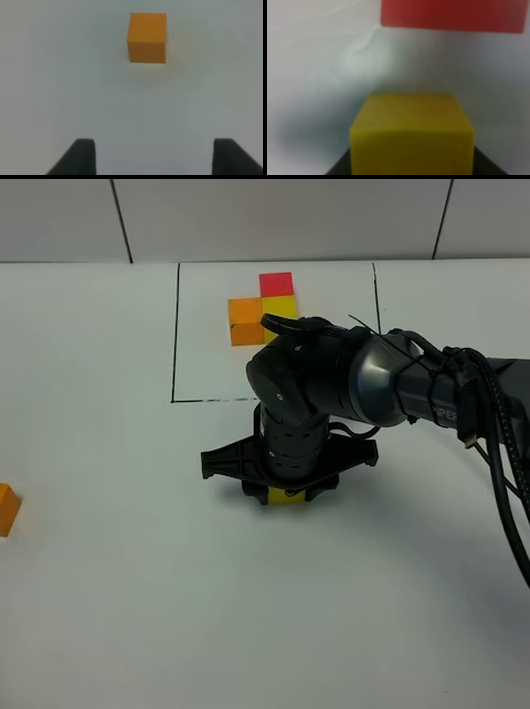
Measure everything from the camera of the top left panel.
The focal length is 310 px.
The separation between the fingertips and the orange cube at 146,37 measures 26.4cm.
